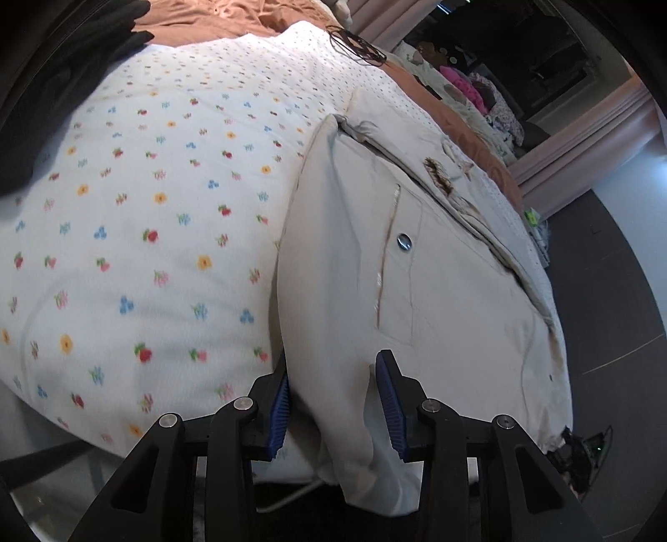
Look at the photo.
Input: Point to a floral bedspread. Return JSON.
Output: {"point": [146, 217]}
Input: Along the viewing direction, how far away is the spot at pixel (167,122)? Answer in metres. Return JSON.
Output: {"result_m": 0.123}
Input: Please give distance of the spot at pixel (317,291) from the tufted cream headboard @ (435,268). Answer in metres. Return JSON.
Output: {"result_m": null}
